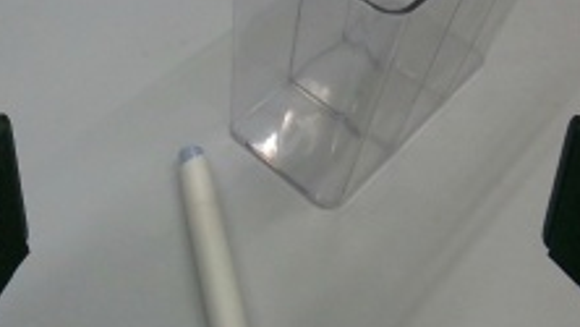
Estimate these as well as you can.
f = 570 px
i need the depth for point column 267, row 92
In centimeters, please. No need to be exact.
21 centimeters
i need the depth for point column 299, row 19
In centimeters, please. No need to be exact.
17 centimeters
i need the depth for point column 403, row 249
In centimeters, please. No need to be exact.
22 centimeters
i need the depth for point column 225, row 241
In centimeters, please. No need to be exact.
21 centimeters
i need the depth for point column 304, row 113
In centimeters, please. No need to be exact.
20 centimeters
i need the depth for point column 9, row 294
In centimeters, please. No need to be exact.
20 centimeters
